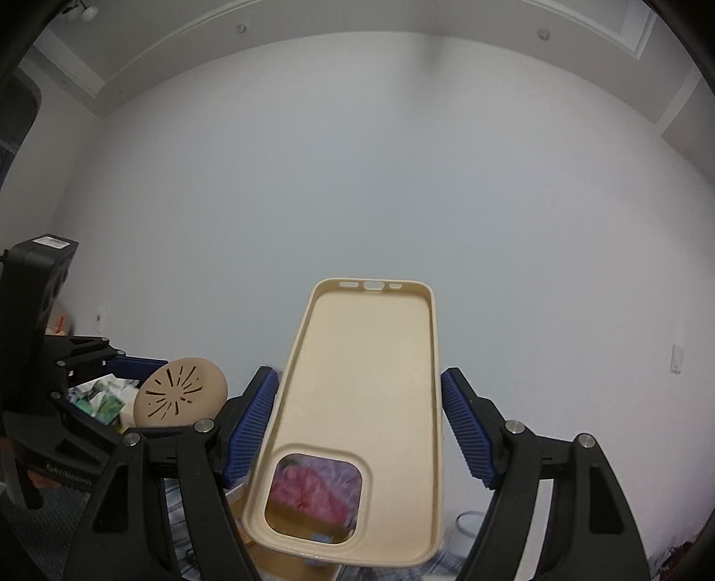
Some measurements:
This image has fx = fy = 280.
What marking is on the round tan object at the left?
Dark radiating slits
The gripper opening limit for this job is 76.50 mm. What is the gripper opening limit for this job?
The gripper opening limit is 76.50 mm.
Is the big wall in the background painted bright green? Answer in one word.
No
Camera distance of the cream soft phone case at (358,411) in cm?
11.1 centimeters
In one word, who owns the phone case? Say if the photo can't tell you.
Unknown
